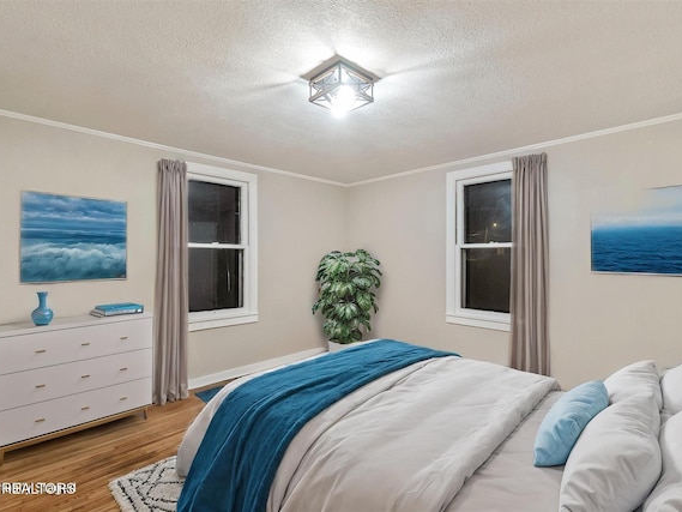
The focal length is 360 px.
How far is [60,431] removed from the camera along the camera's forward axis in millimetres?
2723

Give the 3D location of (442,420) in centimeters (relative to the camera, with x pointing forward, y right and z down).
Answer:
(161, 46, 74)

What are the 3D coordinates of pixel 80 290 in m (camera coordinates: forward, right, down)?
(3.17, -2.24, 0.30)

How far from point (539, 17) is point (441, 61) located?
1.70ft

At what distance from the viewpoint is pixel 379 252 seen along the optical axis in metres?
4.94

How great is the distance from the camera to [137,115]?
2853mm

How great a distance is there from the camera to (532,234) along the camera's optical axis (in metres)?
3.47

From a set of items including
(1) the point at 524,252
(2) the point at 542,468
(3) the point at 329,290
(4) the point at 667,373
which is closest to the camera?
(2) the point at 542,468

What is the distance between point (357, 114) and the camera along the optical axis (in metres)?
2.80

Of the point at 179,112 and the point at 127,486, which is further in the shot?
the point at 179,112

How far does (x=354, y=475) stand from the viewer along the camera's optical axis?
1300 mm

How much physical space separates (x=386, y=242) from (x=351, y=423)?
3436 millimetres

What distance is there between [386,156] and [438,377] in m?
2.53

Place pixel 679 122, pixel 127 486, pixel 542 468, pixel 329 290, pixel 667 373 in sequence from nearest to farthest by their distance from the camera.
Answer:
1. pixel 542 468
2. pixel 667 373
3. pixel 127 486
4. pixel 679 122
5. pixel 329 290

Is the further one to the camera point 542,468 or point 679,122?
point 679,122

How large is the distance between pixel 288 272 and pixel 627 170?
369 centimetres

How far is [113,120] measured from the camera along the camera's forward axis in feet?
9.72

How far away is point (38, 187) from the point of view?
9.72 ft

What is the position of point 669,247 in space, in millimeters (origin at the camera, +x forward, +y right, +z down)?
(2775, 2596, -66)

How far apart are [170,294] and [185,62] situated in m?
2.28

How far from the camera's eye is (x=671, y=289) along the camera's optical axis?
2790 mm

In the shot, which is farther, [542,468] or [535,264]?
[535,264]

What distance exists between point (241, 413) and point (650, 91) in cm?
322
